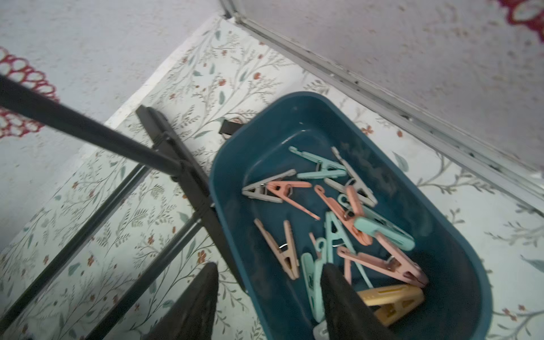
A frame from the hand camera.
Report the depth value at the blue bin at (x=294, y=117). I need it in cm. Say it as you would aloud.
twenty-five centimetres
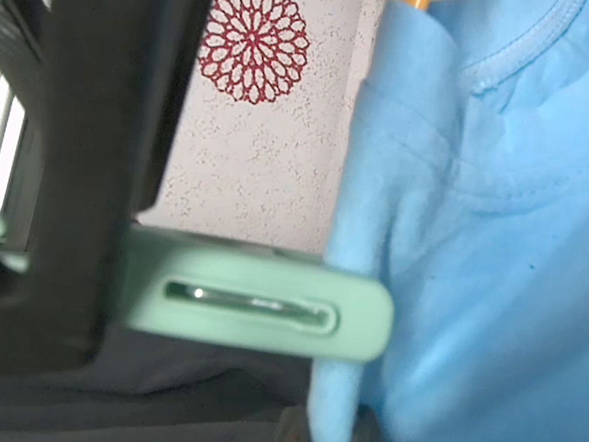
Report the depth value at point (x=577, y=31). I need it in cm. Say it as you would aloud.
ten centimetres
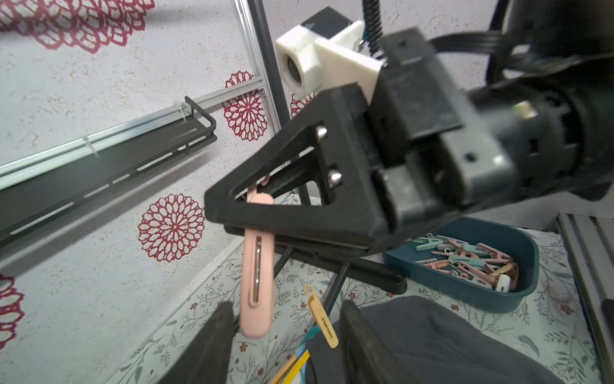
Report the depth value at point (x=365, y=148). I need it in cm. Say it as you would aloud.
eight centimetres
